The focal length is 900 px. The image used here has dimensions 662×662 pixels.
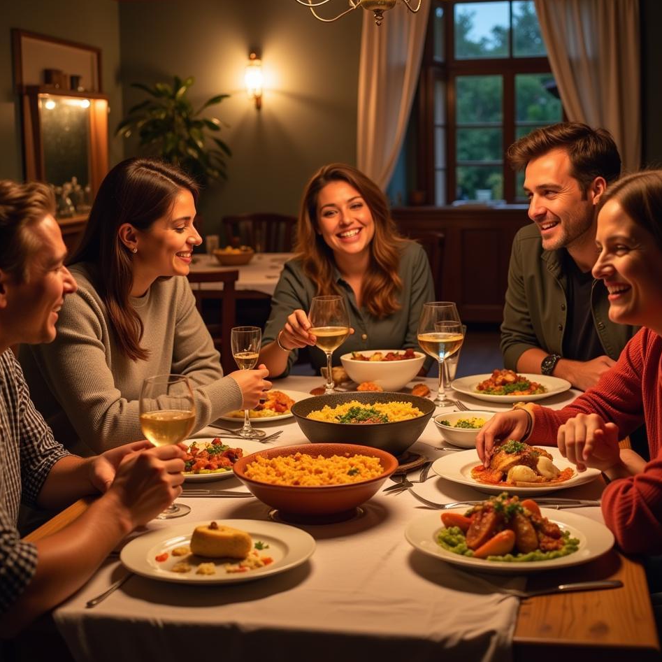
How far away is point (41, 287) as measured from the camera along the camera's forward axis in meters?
1.38

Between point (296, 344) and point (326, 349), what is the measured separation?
156 millimetres

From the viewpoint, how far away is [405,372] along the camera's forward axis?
2379 millimetres

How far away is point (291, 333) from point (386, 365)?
265mm

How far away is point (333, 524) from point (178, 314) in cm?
112

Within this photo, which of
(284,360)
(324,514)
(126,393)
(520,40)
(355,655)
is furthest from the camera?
(520,40)

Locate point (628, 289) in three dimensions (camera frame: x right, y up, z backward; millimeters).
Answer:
(498, 69, -1510)

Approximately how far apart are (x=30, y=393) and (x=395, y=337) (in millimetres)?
1243

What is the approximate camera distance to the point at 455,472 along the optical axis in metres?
1.67

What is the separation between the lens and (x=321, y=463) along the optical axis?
1559 mm

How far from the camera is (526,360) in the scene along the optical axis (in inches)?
106

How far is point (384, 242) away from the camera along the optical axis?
309 centimetres

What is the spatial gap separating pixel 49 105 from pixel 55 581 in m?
6.37

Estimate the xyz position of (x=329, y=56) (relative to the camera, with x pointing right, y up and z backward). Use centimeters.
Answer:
(-1, 240, -787)

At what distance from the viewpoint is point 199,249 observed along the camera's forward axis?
714 centimetres

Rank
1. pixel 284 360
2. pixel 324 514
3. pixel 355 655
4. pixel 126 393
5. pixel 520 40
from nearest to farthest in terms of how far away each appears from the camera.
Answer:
pixel 355 655 → pixel 324 514 → pixel 126 393 → pixel 284 360 → pixel 520 40

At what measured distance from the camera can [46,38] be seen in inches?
273

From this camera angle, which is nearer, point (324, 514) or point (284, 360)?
point (324, 514)

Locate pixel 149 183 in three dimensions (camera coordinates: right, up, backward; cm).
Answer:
(-45, 36, -222)

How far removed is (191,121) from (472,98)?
252cm

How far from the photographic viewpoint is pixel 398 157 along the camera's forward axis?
7.84m

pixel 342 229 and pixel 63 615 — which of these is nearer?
pixel 63 615

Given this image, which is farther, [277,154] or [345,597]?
[277,154]
